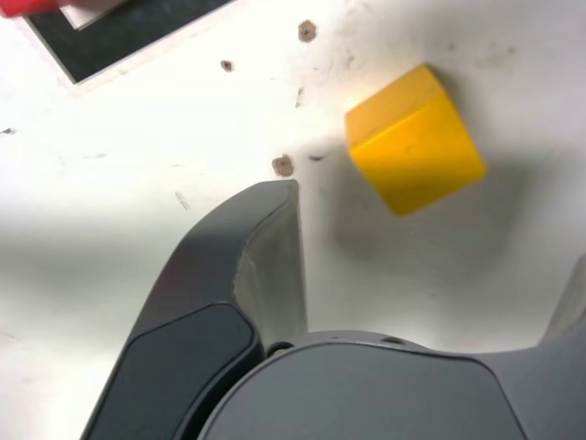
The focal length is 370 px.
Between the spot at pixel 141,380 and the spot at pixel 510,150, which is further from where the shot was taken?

spot at pixel 510,150

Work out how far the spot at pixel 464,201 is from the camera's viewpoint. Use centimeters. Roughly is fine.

20

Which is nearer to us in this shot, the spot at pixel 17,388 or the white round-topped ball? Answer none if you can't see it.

none

